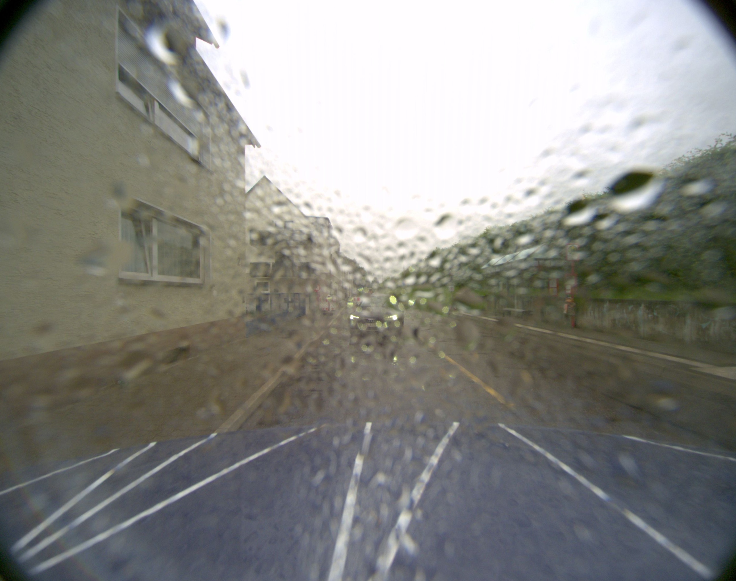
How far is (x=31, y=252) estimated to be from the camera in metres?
2.97

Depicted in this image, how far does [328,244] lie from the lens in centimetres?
2460

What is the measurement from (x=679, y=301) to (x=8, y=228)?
42.8 feet

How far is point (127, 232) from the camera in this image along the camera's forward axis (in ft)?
15.6

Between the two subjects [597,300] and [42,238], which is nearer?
[42,238]

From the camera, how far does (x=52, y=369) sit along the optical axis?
3135 mm

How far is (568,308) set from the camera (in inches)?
359

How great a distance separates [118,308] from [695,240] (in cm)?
1376

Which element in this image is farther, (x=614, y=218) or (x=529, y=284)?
(x=529, y=284)

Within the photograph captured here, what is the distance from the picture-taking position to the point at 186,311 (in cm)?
560

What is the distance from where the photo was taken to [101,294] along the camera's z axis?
376 cm

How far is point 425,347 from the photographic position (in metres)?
7.62

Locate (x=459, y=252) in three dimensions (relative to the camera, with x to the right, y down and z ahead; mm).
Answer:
(8226, -3744, 23748)

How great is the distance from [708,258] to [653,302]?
190 cm

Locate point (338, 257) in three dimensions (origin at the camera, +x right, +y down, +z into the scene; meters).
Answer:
(-4.00, -4.54, 32.82)

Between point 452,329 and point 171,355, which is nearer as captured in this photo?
point 171,355

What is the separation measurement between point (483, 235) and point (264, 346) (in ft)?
56.3

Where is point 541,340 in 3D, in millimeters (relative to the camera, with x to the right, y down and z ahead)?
(5296, 1460, 7944)

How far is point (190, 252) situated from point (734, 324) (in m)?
12.0

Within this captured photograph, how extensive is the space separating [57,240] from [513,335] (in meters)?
11.2

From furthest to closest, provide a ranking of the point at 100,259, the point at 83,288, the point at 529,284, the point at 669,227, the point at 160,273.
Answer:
the point at 529,284
the point at 669,227
the point at 160,273
the point at 100,259
the point at 83,288

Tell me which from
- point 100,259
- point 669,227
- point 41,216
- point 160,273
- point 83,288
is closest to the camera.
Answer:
point 41,216

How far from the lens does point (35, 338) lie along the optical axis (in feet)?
9.78
